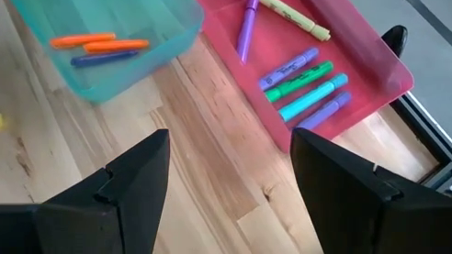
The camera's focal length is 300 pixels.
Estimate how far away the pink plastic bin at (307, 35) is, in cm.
42.6
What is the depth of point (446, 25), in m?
1.553
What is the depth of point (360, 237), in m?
0.067
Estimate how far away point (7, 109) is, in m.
0.371
